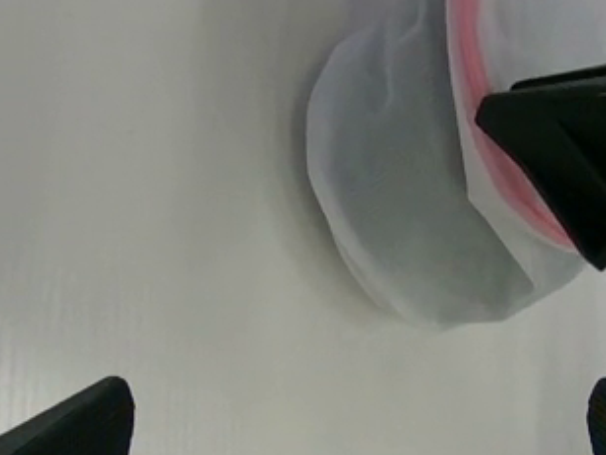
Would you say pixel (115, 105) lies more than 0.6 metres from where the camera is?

Nope.

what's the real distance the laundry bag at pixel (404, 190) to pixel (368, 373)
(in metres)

About 0.121 metres.

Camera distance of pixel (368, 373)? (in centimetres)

About 40.9 centimetres.

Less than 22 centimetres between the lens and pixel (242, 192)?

Nope.

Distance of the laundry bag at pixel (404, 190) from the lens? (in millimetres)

About 334 millimetres.

